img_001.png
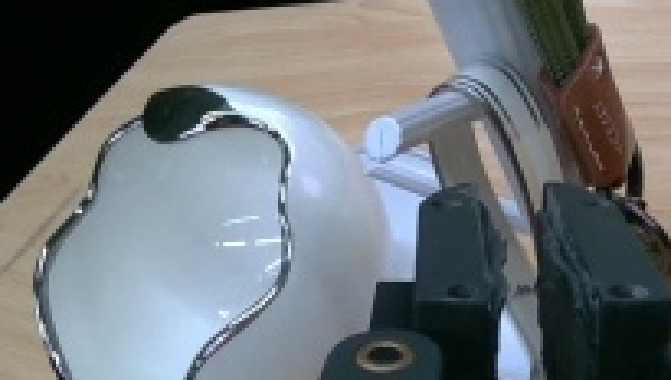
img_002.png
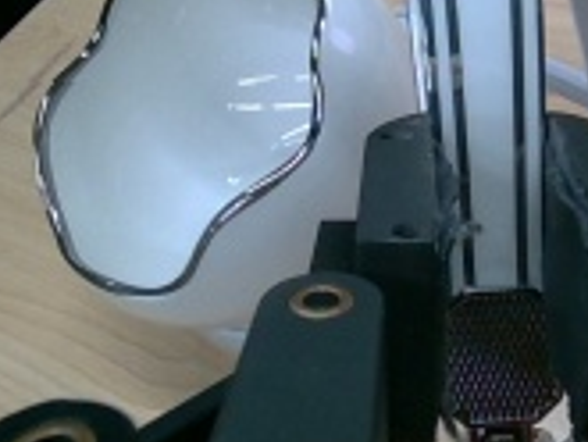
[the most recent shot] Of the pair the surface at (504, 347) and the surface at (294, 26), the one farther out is the surface at (294, 26).
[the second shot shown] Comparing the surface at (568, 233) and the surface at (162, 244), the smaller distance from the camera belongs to the surface at (568, 233).
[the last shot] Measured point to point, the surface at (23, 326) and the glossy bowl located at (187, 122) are 12.2 centimeters apart.
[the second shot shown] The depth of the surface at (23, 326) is 36.4 centimeters.
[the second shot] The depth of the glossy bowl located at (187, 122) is 31.3 centimeters.
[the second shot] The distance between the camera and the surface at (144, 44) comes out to 29.6 centimeters.
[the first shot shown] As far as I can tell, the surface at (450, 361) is 7.9 centimeters from the camera.
